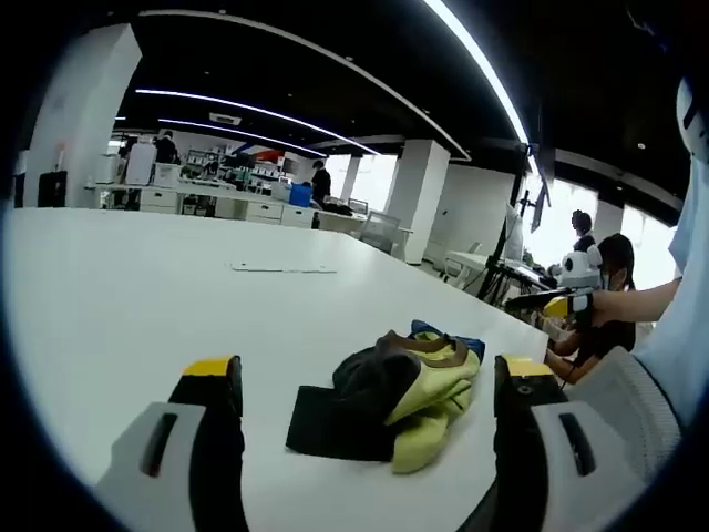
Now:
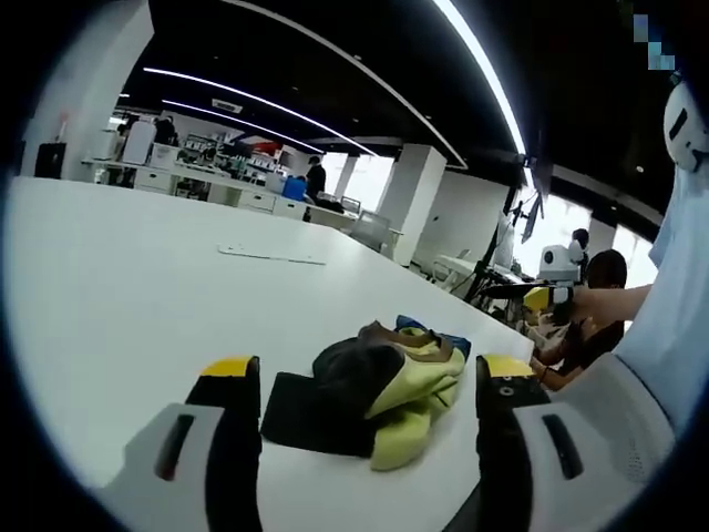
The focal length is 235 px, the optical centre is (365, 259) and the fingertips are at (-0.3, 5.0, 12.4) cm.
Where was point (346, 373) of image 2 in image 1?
[366, 383]
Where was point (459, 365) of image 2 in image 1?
[474, 367]
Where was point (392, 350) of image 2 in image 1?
[408, 360]
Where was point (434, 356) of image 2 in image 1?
[449, 360]
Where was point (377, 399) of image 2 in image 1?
[396, 406]
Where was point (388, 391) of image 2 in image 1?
[406, 398]
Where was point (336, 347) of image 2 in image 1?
[354, 358]
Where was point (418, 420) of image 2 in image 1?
[434, 425]
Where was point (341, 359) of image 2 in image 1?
[360, 370]
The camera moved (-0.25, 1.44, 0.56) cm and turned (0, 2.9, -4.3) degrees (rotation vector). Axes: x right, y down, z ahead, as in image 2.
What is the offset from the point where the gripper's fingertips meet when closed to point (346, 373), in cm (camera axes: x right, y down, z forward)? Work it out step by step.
Same point in image 1: (366, 383)
Lens distortion: too large to triangulate
Estimated depth: about 18.8 cm
Right of the camera: about -1.7 cm
Down from the camera: about 10.0 cm
Offset = (right, down, depth) - fingertips = (-1.7, 10.0, 18.8) - (-0.3, 5.0, 12.4) = (-1.4, 5.0, 6.4) cm
Between the fingers? no
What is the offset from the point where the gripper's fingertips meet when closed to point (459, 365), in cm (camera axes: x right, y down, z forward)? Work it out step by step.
Same point in image 1: (474, 367)
Lens distortion: too large to triangulate
Estimated depth: about 25.8 cm
Right of the camera: about 11.8 cm
Down from the camera: about 13.4 cm
Offset = (right, down, depth) - fingertips = (11.8, 13.4, 25.8) - (-0.3, 5.0, 12.4) = (12.1, 8.4, 13.4) cm
Between the fingers? no
